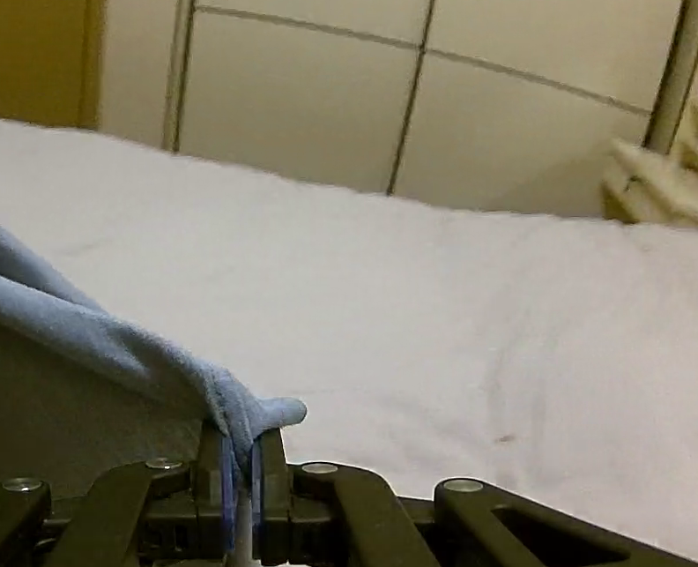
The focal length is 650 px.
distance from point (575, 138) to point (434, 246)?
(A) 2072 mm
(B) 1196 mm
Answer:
B
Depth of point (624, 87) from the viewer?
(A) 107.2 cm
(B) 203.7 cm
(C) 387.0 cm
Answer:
B
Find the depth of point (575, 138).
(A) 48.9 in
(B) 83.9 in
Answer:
B
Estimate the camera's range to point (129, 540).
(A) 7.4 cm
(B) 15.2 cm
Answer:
A
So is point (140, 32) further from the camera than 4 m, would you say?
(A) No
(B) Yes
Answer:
A
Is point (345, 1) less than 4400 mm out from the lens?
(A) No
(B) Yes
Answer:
B
